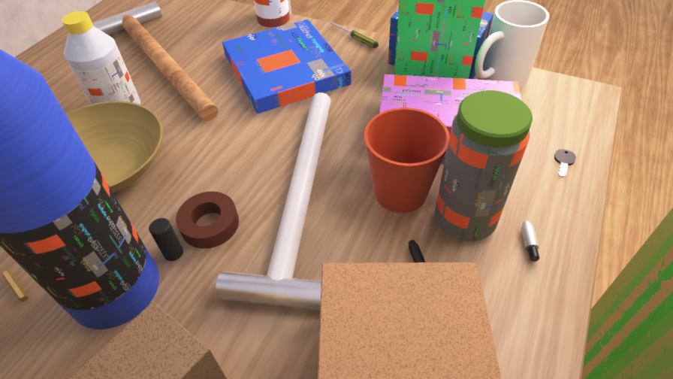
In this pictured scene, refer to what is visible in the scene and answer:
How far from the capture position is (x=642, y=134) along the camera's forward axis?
164.9cm

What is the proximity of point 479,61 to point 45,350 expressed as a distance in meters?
0.576

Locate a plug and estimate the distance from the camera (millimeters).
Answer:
(530, 241), 481 millimeters

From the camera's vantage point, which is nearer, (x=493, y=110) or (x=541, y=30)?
(x=493, y=110)

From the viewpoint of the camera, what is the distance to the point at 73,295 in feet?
1.306

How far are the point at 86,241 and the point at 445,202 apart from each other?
1.053 feet

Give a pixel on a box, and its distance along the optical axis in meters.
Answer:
(285, 65), 0.674 meters

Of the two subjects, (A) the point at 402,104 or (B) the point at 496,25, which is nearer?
(A) the point at 402,104

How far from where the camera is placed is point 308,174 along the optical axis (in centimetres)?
53.6

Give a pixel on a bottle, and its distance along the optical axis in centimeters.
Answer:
[96,62], 58.0 centimeters

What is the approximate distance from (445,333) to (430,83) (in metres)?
0.338

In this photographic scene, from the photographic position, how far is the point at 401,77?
58.7 centimetres

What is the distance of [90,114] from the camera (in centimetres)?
60.8

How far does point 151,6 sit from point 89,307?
567mm

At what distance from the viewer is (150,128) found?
1.963 ft

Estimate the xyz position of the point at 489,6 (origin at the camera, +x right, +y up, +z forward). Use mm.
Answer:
(722, 863, 2244)

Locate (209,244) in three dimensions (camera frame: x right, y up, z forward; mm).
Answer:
(-133, -58, 499)

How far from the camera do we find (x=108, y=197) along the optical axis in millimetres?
382

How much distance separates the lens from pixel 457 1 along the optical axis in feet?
1.754

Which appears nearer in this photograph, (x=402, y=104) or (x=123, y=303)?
(x=123, y=303)
